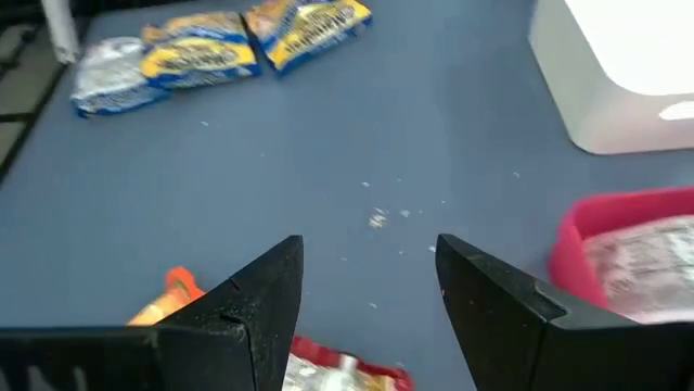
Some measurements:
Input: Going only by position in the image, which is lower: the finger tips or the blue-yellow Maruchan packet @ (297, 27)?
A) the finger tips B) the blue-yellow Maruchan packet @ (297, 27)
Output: A
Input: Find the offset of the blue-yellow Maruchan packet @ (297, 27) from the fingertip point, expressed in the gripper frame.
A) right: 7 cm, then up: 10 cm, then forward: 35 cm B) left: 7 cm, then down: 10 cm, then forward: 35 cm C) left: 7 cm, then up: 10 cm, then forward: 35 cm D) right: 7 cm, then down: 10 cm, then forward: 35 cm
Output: C
